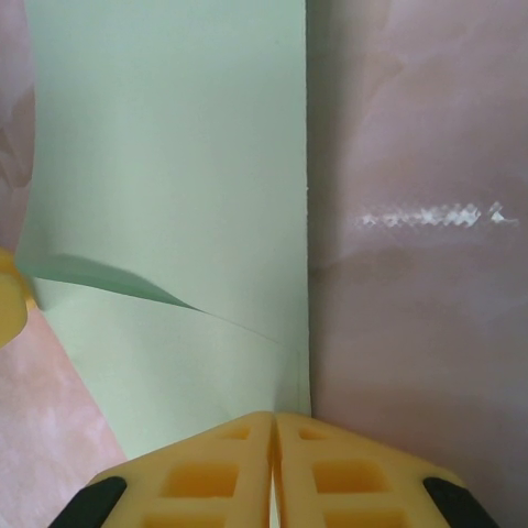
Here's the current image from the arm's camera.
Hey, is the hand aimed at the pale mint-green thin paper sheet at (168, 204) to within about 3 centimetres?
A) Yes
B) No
B) No

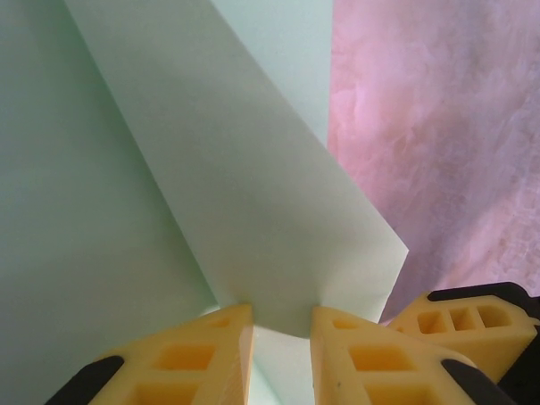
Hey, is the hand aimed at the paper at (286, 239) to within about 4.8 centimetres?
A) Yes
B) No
A) Yes

